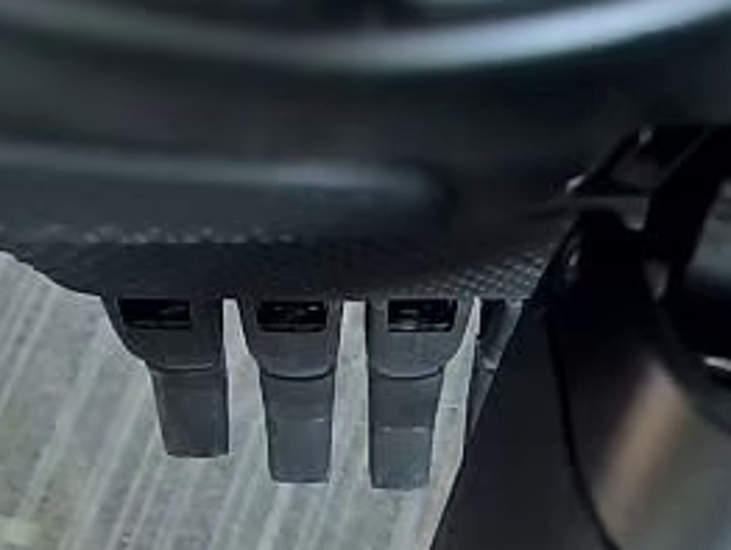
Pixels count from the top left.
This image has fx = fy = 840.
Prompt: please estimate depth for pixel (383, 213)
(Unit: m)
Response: 0.07 meters.

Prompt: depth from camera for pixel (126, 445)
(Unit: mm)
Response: 651 millimeters.

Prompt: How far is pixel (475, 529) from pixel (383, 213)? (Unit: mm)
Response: 28 millimeters.

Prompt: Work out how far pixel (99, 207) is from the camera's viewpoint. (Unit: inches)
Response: 3 inches.

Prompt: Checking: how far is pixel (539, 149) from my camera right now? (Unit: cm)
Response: 6 centimeters.

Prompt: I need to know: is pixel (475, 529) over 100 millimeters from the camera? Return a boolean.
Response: False

